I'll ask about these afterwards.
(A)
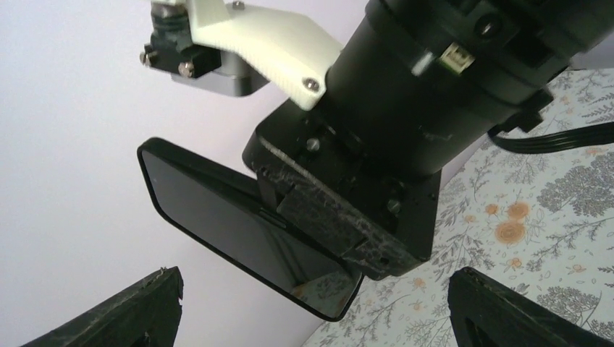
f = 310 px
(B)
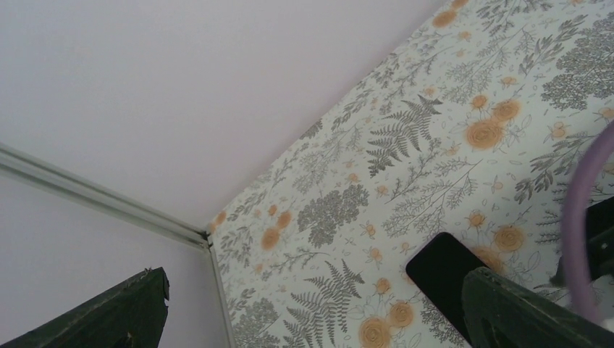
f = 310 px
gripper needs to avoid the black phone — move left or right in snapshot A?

right

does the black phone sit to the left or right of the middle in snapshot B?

right

